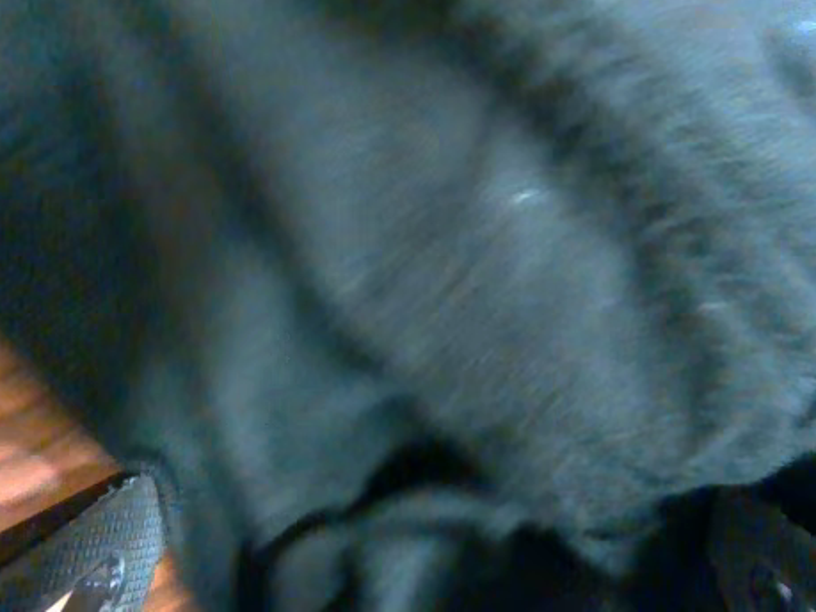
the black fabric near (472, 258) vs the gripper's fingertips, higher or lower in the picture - Higher.
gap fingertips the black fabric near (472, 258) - 1.6 inches.
